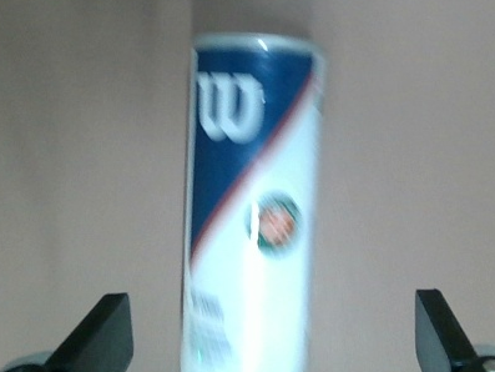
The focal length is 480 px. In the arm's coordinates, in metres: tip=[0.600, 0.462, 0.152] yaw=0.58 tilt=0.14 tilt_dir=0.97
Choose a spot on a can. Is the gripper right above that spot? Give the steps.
Can: at (257, 83)
Where the gripper would land: (264, 239)
Offset right in the picture ≈ -0.001 m
Offset up in the picture ≈ 0.075 m
Picture right, in the arm's axes = (cos(yaw), sin(yaw)) = (cos(0.58), sin(0.58)) = (0.836, 0.548)
Picture up, in the arm's axes = (-sin(yaw), cos(yaw)) = (-0.548, 0.836)
Move = offset right × picture right + offset up × picture up = -0.001 × (0.836, 0.548) + 0.075 × (-0.548, 0.836) = (-0.042, 0.062) m
New position = tip + move = (0.600, 0.462) + (-0.042, 0.062) = (0.558, 0.524) m
Length of the move = √((-0.042)² + 0.062²) = 0.075 m
Lined up (within 0.02 m)? 0.075 ≥ 0.02, so no
